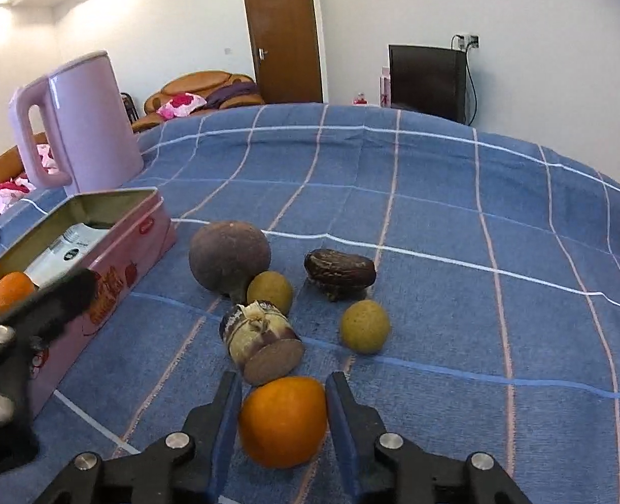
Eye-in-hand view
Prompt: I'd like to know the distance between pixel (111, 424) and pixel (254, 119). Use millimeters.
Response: 369 millimeters

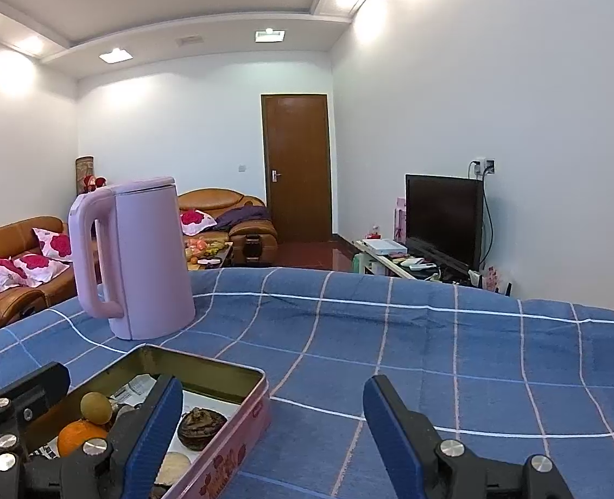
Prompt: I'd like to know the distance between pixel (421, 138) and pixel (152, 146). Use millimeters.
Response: 3322 millimeters

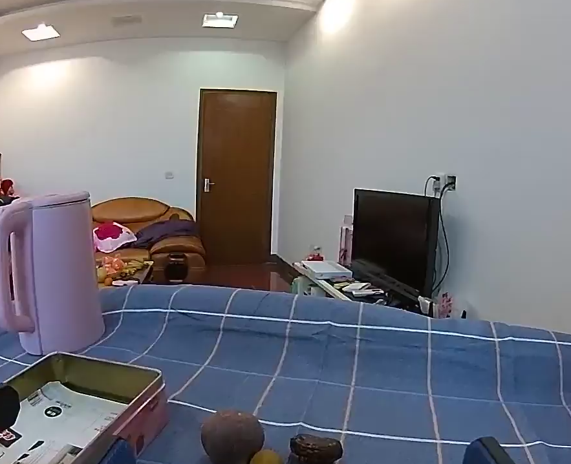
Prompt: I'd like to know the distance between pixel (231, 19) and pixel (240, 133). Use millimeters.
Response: 1346 millimeters

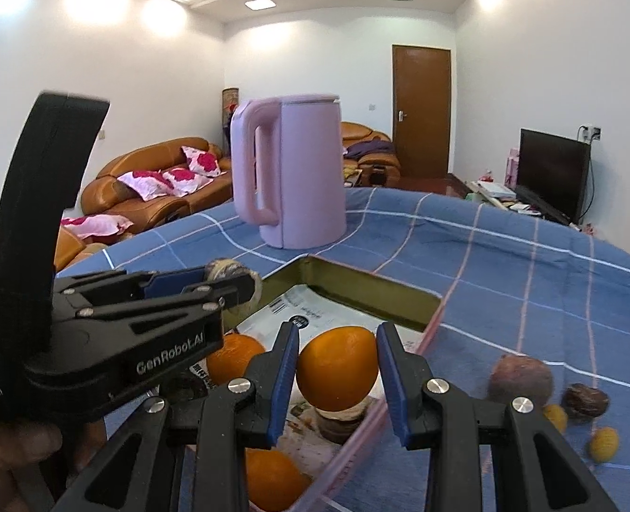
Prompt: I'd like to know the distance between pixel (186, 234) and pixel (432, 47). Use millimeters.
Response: 4425 millimeters

